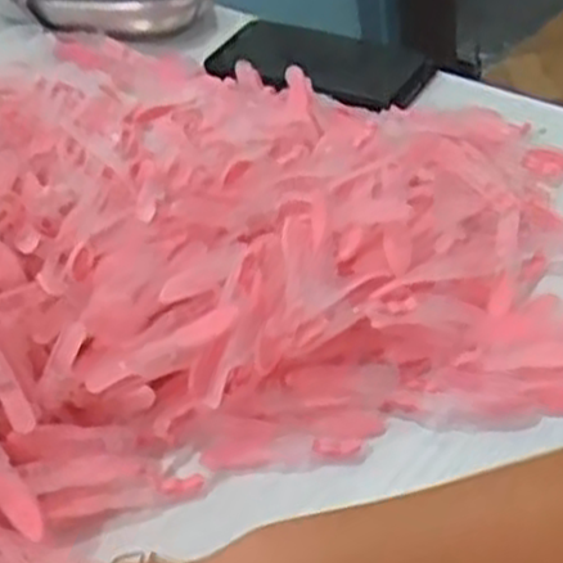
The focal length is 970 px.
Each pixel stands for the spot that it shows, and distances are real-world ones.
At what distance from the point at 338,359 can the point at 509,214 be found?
5.77 inches

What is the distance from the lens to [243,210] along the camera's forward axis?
54.3 centimetres

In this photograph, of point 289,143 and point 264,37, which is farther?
point 264,37

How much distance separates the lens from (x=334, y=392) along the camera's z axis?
483 mm

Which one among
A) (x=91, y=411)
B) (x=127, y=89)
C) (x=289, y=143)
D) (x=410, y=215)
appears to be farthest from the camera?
(x=127, y=89)

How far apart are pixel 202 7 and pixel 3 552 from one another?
0.53 metres

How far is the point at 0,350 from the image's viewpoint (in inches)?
18.55

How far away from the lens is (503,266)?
0.53m

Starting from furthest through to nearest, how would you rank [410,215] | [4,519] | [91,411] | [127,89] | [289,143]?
1. [127,89]
2. [289,143]
3. [410,215]
4. [91,411]
5. [4,519]

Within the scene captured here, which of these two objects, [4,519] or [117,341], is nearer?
[4,519]

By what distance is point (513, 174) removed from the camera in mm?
620

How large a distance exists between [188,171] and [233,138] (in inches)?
1.91

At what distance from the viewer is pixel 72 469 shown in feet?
1.49

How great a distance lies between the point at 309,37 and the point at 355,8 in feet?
5.46

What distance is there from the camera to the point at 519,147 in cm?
64.7

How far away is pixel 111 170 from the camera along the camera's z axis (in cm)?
56.5

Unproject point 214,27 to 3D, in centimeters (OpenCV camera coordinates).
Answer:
(-5.3, -20.5, 85.2)

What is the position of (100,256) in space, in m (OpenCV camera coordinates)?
(-0.091, -0.011, 0.515)

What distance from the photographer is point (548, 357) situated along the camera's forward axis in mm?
488

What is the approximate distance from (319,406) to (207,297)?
0.255 ft

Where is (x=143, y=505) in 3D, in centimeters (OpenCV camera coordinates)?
(-6.4, 10.5, 45.0)

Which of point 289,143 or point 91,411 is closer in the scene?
point 91,411

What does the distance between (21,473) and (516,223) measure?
0.998 ft
